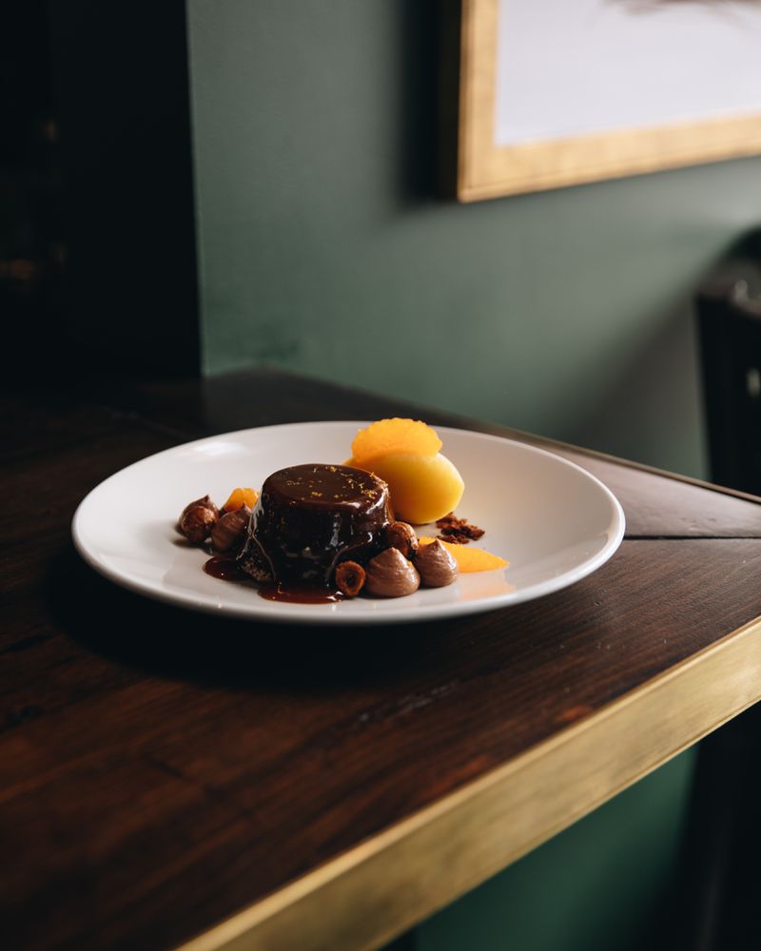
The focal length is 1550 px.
Determine whether the dark chocolate cake at pixel (314,522) is wider than 3 cm. Yes or no? -> yes
What's the end-to-end length of the candied orange piece at pixel (394,439) in centimetres? -> 4.5 cm
Depth of the candied orange piece at pixel (394,439) from the viewer in centimetres? -> 80.2 cm
